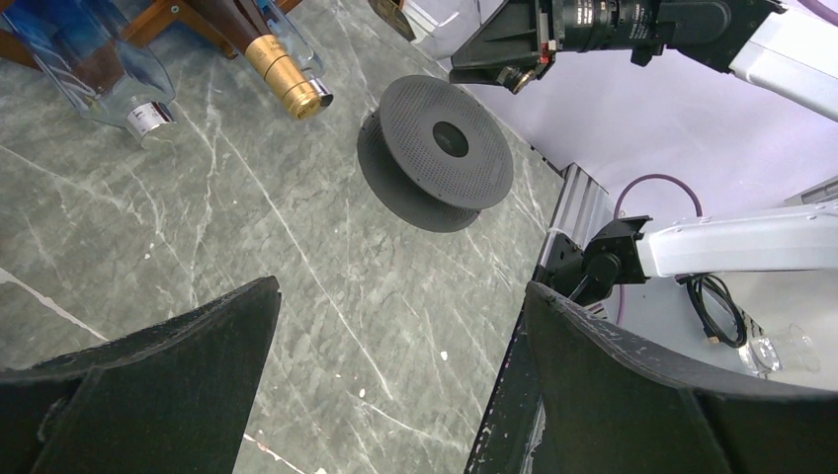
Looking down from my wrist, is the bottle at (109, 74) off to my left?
yes
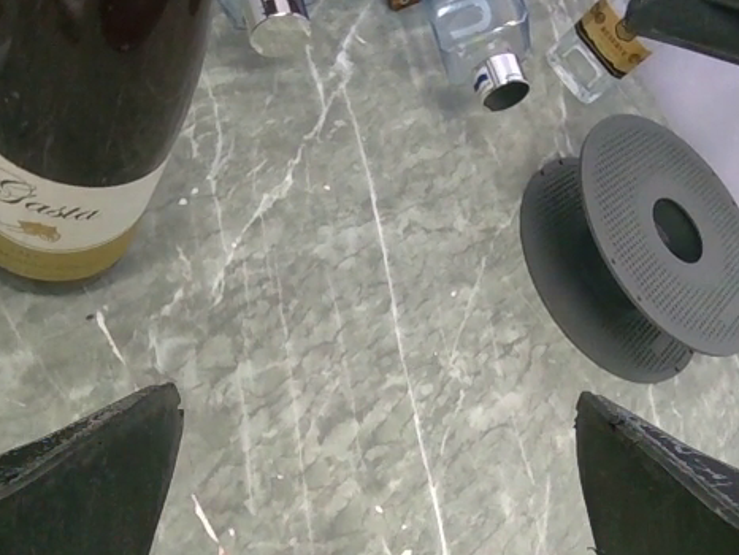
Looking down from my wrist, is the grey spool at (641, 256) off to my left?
no
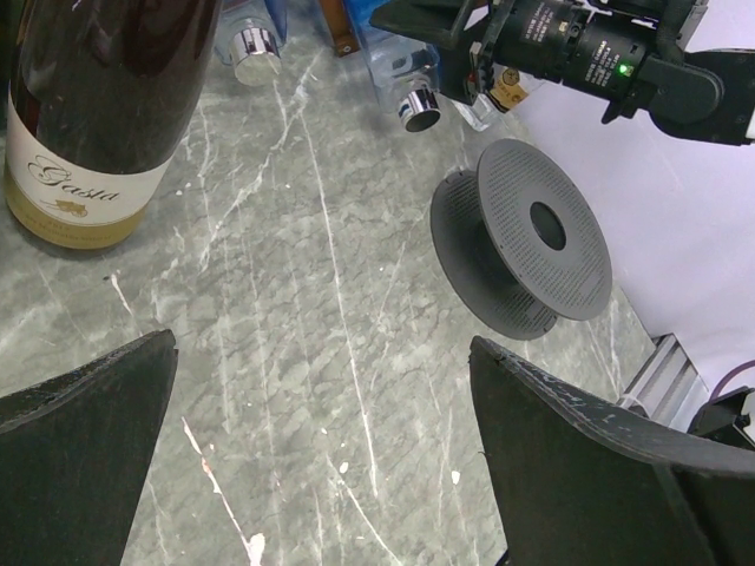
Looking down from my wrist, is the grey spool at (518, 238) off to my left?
no
